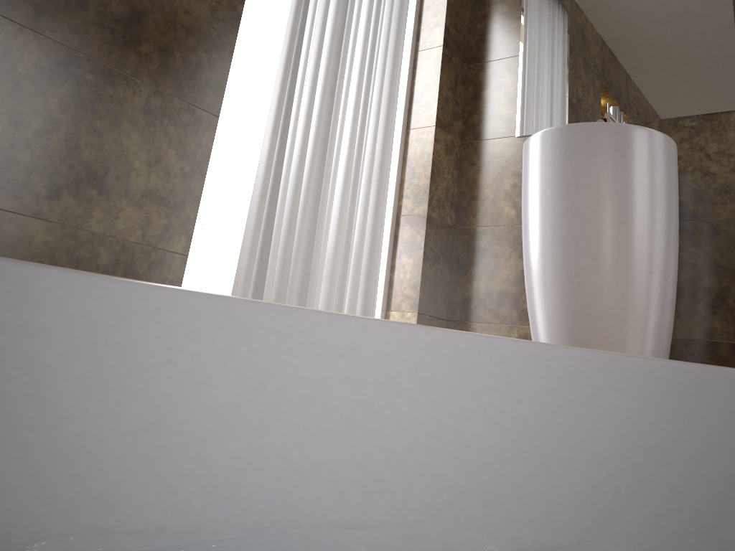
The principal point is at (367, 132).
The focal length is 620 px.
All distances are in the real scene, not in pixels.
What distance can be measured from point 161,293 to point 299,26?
145cm

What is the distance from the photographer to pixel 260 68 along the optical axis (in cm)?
301

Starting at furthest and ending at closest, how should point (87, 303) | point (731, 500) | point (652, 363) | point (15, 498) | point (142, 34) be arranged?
point (142, 34), point (652, 363), point (731, 500), point (87, 303), point (15, 498)

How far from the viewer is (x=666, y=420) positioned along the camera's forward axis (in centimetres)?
46

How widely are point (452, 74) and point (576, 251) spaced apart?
1.09m

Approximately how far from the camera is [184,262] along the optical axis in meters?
1.47

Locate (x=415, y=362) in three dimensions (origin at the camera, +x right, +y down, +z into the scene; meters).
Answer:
(0.04, 0.17, 0.45)

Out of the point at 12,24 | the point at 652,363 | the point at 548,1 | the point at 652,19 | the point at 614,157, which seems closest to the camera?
the point at 652,363

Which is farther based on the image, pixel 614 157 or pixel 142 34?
pixel 614 157

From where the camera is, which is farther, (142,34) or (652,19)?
(652,19)

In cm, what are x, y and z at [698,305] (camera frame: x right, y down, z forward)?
(99, 52, 185)

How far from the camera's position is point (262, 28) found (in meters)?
3.10

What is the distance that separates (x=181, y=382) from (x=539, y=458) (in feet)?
0.79

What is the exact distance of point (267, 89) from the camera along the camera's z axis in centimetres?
293

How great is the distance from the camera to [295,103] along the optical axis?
1766mm

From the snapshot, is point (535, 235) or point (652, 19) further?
point (652, 19)

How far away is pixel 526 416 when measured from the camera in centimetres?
44

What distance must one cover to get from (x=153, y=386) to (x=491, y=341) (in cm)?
26

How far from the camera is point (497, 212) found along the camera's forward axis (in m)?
2.37

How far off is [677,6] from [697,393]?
2033 mm

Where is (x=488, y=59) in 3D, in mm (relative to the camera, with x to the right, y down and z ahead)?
(516, -311, 2645)

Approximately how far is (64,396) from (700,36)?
2.26m

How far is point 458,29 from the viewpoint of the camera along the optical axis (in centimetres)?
268
